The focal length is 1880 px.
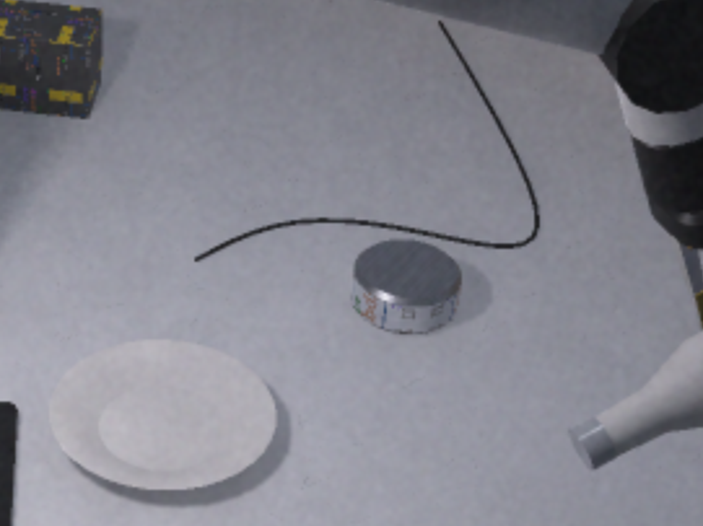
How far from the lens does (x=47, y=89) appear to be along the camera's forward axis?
164.8cm

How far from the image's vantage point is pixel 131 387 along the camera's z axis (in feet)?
4.505

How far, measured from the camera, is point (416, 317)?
56.99 inches

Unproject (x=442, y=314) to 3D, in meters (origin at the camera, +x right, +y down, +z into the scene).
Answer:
(0.070, 0.040, 1.458)

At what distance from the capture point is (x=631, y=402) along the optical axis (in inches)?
47.11

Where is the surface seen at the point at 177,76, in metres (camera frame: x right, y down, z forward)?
(-0.160, -0.172, 1.736)

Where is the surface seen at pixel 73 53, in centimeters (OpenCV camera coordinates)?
(-24.0, -18.2, 162.4)

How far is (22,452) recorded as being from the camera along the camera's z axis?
1314mm

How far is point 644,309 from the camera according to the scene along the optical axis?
4.976 feet

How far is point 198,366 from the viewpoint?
138.7 centimetres

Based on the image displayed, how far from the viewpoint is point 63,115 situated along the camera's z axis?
1.663 meters

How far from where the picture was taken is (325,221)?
1.569m
